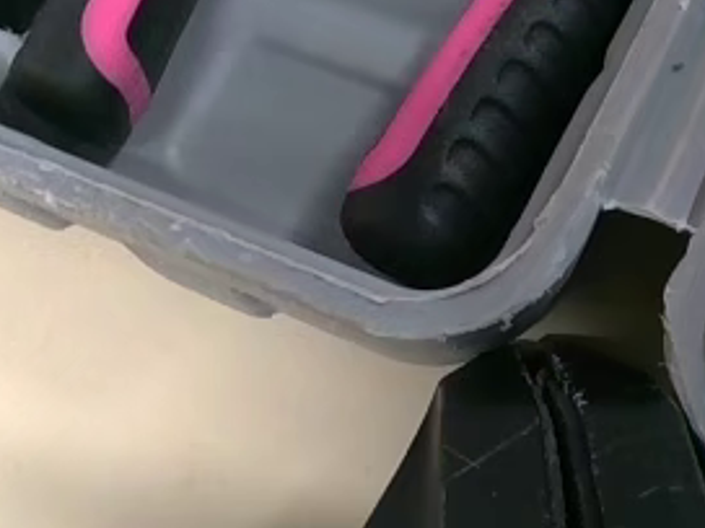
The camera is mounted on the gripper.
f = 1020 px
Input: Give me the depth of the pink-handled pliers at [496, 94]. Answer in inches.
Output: Roughly 4.0 inches
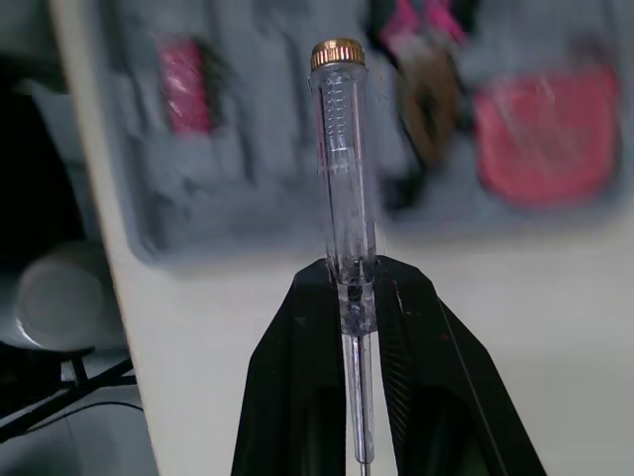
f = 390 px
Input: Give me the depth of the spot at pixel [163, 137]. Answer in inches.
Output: Roughly 8.0 inches
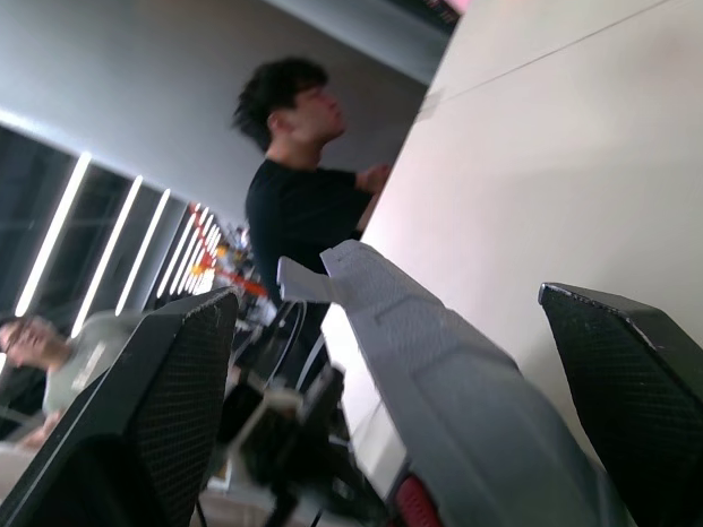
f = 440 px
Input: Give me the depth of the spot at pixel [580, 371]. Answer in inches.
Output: Roughly 3.4 inches
